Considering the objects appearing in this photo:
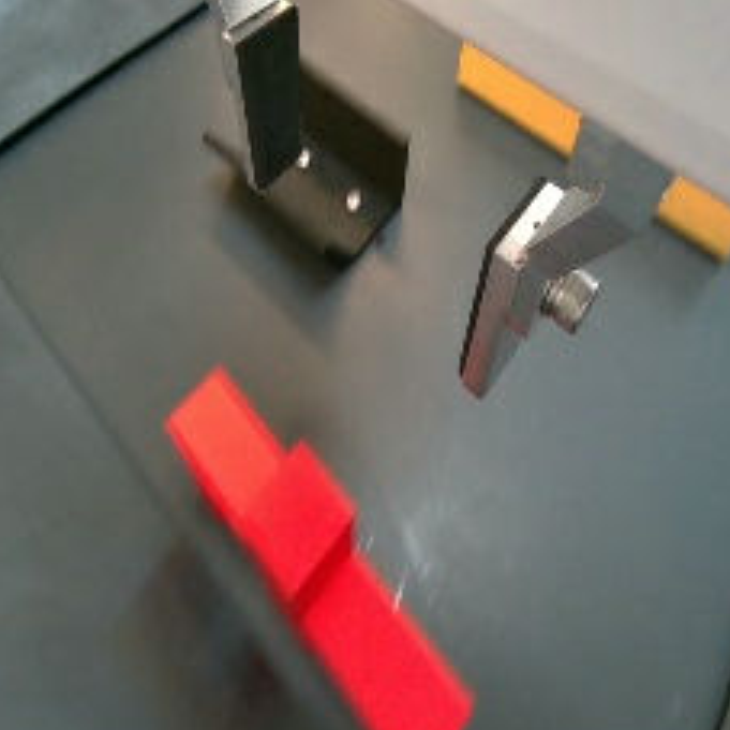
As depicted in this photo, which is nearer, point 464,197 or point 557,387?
point 557,387

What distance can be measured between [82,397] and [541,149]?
0.37 metres

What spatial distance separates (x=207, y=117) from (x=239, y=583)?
293mm

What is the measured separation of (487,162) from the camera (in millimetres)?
402

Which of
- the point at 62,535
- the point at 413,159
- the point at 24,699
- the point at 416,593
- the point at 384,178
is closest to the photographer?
the point at 24,699

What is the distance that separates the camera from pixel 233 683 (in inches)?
8.92

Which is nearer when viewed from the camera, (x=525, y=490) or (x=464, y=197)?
(x=525, y=490)

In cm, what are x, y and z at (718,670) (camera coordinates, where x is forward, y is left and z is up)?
(26.1, -17.8, -11.5)

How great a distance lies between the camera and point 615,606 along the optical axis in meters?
0.27

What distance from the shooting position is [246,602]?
264 mm

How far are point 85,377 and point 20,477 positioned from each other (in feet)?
0.28

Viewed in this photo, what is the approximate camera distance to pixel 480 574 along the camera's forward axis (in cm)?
27.5

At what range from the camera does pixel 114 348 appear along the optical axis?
321 millimetres

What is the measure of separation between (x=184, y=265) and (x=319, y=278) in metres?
0.10

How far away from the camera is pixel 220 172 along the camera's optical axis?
388 millimetres

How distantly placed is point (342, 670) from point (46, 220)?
0.33m

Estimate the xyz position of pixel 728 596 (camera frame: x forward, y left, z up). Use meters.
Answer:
(0.276, -0.193, -0.093)

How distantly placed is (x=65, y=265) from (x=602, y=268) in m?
0.38

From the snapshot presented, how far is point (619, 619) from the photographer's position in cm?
26.9

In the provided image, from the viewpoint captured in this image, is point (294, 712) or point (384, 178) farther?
point (384, 178)

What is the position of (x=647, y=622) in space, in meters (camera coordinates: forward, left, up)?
(0.269, -0.148, -0.101)

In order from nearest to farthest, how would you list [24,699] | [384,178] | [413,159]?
1. [24,699]
2. [384,178]
3. [413,159]

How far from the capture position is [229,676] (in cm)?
22.7
